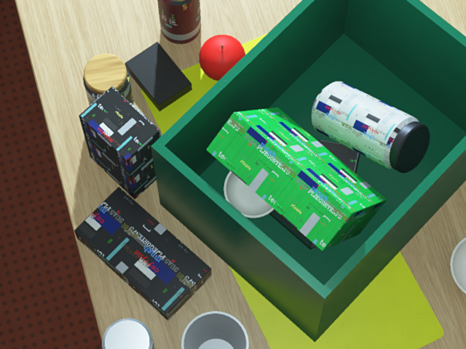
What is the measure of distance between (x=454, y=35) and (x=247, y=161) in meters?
0.340

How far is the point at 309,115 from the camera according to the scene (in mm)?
1966

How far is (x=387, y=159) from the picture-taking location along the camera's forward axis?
1.739 m

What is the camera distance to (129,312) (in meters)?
1.861

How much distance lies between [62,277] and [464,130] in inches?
46.20

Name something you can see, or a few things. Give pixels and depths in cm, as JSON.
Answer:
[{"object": "box", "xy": [121, 141], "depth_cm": 179.0}]

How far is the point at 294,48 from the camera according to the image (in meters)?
1.869

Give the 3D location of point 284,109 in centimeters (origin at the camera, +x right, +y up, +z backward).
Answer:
(7.6, 9.7, -196.9)

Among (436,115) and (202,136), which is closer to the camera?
(202,136)

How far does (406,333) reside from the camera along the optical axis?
184.8cm

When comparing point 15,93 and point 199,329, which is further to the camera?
point 15,93

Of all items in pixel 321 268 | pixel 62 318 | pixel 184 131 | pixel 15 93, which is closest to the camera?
pixel 184 131

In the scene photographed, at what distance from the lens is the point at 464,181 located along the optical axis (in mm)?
1922

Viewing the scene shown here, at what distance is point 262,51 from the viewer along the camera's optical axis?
69.50 inches

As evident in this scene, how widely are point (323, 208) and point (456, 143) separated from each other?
0.389 metres

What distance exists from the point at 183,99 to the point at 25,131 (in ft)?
3.503

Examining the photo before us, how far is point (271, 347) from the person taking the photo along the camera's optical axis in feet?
6.041

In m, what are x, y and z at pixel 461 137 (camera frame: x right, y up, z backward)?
(0.337, 0.054, -1.952)
